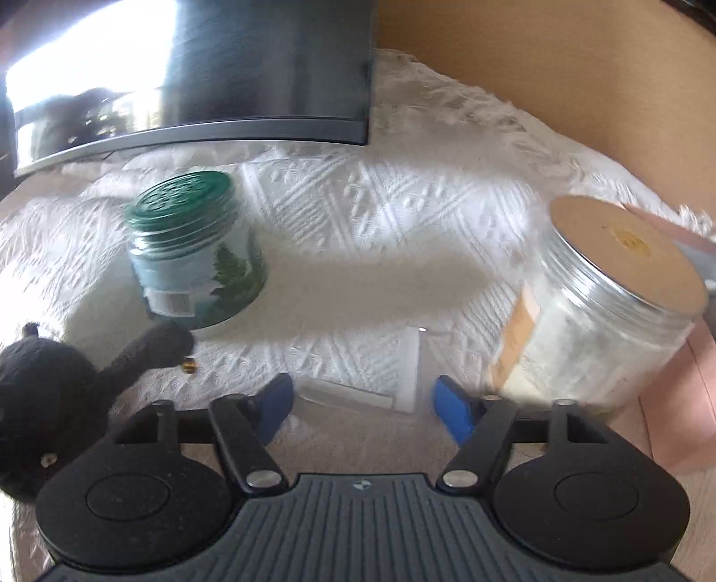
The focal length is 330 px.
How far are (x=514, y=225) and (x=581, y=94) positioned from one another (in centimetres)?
17.4

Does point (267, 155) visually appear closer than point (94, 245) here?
No

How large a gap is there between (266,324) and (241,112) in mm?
160

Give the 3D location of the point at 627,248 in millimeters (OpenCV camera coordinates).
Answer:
(92, -20, 88)

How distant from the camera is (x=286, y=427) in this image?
0.15 m

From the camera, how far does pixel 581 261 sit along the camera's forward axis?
0.08 meters

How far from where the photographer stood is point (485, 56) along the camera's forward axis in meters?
0.23

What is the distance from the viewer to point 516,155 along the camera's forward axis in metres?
0.24

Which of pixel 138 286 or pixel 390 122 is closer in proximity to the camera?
pixel 138 286

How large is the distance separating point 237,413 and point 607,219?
143 millimetres

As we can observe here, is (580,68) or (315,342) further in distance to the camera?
(580,68)

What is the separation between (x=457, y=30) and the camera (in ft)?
0.74

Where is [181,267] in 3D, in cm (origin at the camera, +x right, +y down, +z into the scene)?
(-9.1, -1.9, 14.7)

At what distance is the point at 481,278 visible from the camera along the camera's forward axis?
0.704ft

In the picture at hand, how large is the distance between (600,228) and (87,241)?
0.32 m

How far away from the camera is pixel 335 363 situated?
174mm

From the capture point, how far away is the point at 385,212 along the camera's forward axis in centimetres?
24.5

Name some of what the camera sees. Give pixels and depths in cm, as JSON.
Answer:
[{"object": "wide jar", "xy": [604, 305], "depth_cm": 7.9}]
